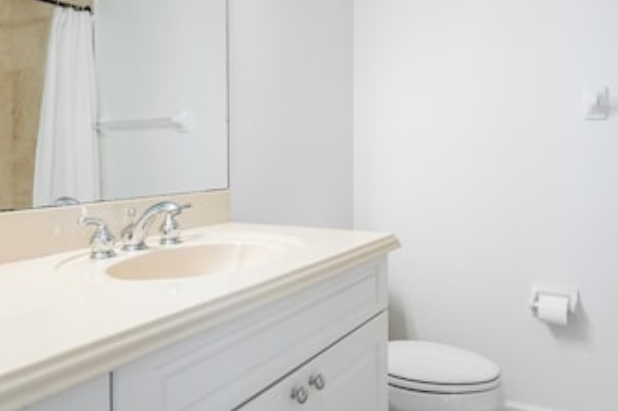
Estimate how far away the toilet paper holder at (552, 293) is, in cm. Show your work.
Edge pixels: (530, 297), (579, 301)
Real span ≈ 18.2 cm
Apparent span = √((579 - 530)² + (301 - 297)²) = 49 px
Focal length ≈ 540 px
Distance = focal length · real span / apparent span = 540 · 18.2 / 49 = 200.6 cm
